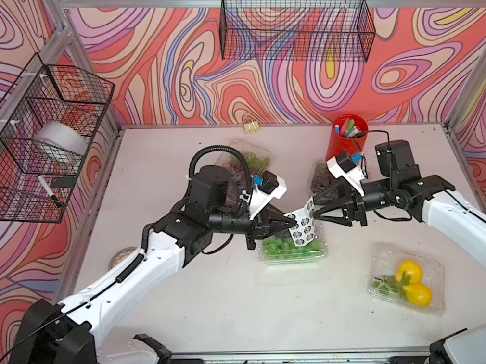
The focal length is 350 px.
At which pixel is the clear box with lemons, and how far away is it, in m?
(395, 277), 0.851 m
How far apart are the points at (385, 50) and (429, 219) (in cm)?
61.5
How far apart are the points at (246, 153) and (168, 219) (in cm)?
53.3
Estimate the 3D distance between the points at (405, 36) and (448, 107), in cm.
34.3
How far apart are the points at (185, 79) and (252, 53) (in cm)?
23.5
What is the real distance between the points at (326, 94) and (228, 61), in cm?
34.3
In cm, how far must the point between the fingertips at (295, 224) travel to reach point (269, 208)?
7.1
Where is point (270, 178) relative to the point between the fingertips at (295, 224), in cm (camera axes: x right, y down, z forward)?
-5.2, -9.9, -9.0
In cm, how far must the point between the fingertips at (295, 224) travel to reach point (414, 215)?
22.4
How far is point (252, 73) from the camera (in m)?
1.120
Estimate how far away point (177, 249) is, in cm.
54.6
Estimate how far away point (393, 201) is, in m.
0.668
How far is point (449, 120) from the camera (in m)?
1.244
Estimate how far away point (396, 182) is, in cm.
65.8
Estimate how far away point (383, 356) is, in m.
0.789
